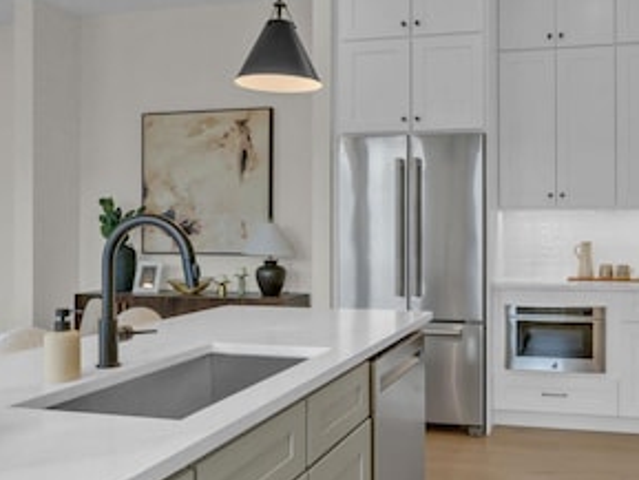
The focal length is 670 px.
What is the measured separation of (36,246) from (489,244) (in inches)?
137

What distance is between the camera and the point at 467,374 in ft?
13.2

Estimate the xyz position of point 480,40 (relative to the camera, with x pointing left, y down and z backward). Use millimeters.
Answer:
(-980, -1198, -3914)

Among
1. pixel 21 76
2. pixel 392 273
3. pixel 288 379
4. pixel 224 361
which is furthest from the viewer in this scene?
pixel 21 76

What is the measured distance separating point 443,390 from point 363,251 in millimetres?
981

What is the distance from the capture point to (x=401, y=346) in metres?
2.32

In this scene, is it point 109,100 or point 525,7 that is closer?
point 525,7

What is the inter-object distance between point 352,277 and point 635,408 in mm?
1875

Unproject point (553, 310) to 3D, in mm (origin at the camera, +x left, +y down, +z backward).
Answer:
(-1440, 432, -3963)

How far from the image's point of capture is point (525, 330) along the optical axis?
4039 millimetres

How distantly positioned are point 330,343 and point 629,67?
3029 mm

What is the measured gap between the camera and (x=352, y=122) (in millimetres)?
4214

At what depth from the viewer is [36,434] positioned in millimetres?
1215

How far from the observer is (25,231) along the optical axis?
18.1 ft

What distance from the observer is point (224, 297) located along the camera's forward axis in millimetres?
4998

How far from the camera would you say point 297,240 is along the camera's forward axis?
17.2 ft

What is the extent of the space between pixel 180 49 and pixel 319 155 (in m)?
2.03

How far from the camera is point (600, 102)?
4.01 m

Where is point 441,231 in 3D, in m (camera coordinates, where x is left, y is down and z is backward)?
(-0.75, -0.06, -4.01)

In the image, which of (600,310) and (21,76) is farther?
(21,76)

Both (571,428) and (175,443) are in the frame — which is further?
(571,428)

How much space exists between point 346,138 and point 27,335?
2.19 m

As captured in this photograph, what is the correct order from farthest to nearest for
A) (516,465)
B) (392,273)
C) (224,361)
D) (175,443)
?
(392,273)
(516,465)
(224,361)
(175,443)
